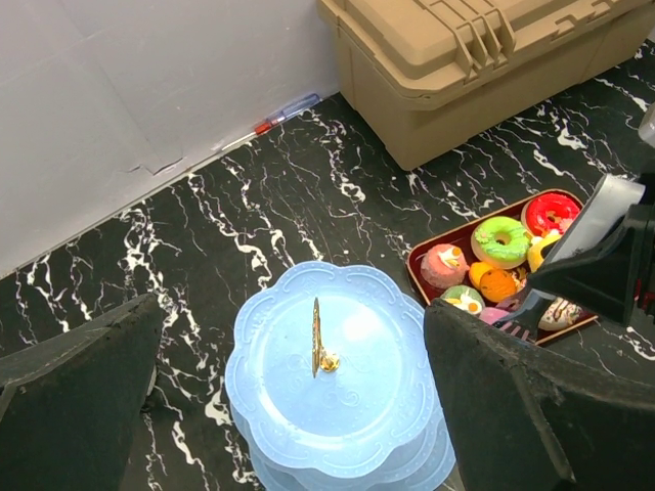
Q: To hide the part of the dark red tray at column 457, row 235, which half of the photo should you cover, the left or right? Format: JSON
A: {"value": "right"}
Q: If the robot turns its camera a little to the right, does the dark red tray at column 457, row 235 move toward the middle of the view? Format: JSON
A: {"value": "yes"}
